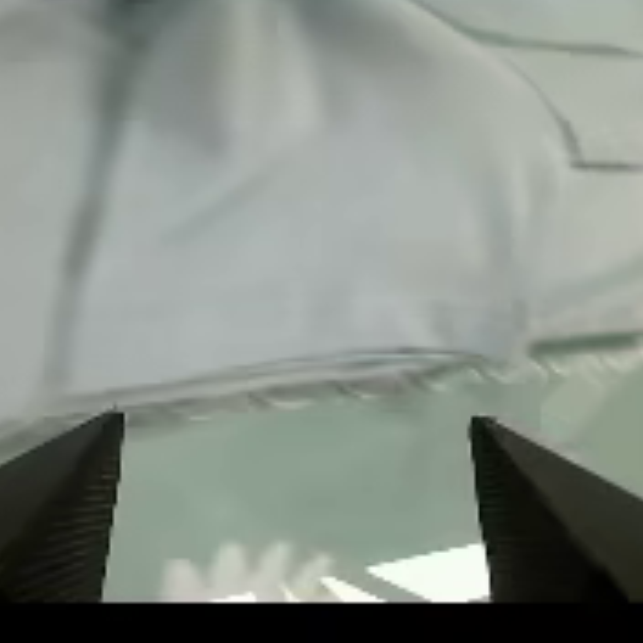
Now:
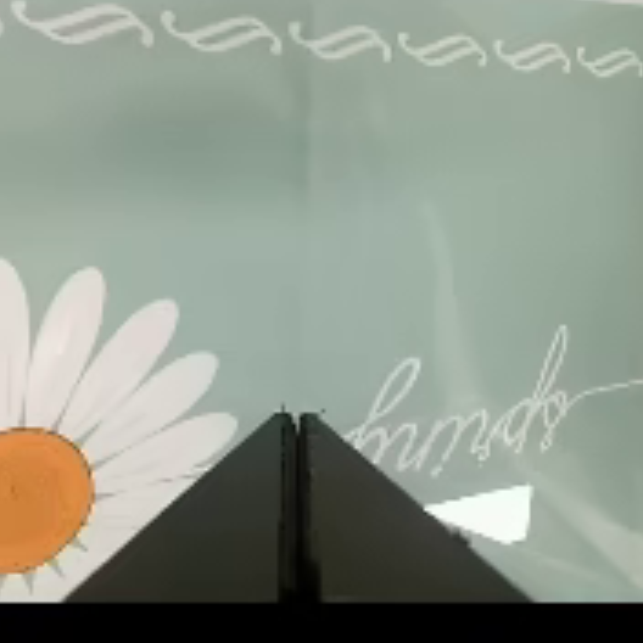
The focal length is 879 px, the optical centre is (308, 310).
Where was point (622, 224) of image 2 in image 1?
[636, 471]
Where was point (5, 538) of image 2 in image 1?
out of view
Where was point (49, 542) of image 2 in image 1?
out of view
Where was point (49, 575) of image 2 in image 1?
out of view
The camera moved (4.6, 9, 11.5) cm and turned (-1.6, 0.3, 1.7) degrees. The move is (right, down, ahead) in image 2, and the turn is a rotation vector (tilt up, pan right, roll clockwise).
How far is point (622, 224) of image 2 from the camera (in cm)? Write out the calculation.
In image 1: (636, 471)
Lens distortion: small
With the camera's turn undone = (636, 471) rotated by (1.6, -0.3, -1.7) degrees = (634, 436)
Disparity in y = 436 - 224 = 212 px
Pixels from centre = 436 - 310 = 126 px
Depth = (focal length * move down - pixels from centre * move ahead) / disparity = (879 * 9 - 126 * 11.5) / 212 = (7911 - 1449) / 212 = 6462 / 212 = 30.5 cm
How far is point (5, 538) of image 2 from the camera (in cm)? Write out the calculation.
In image 1: out of view, so can't triangulate
Depth by eye ≈ 21.0 cm
